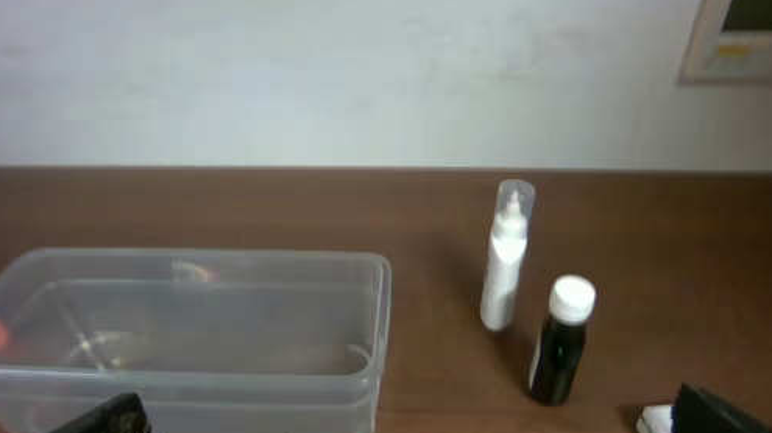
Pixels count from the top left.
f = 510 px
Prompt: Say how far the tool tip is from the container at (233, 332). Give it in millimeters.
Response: 420

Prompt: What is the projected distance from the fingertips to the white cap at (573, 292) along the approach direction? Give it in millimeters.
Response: 245

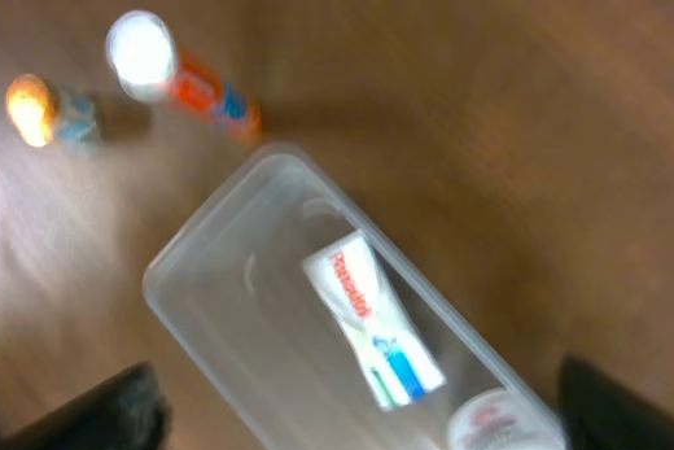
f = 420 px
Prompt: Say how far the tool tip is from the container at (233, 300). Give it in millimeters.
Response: 276

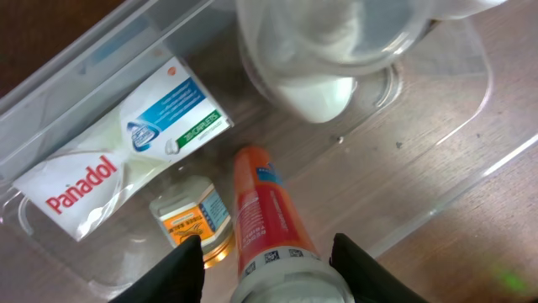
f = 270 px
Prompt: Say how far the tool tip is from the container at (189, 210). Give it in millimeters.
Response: 84

